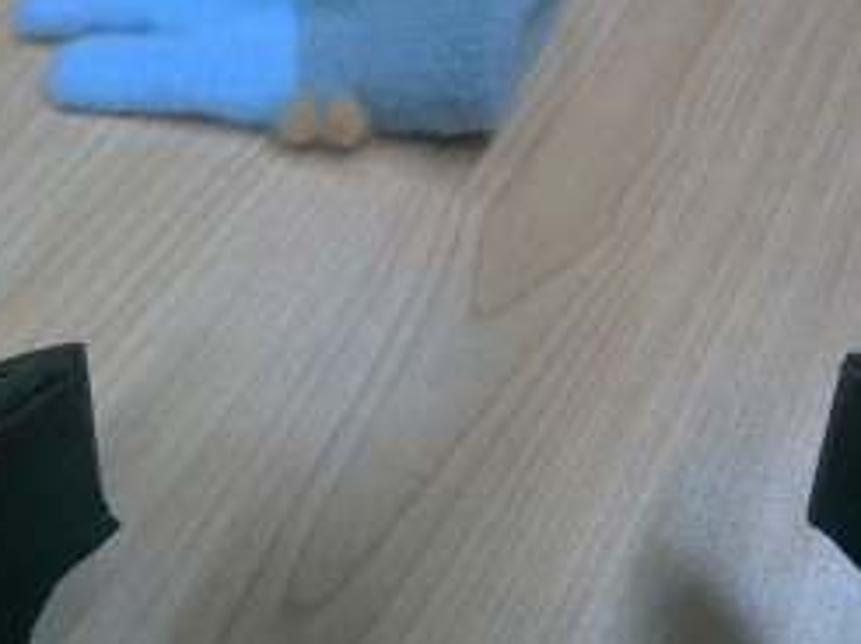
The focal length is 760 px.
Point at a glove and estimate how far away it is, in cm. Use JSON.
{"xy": [320, 36], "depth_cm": 15.9}
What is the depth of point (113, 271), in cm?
14.5
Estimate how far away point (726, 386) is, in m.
0.126
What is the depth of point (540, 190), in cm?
15.1
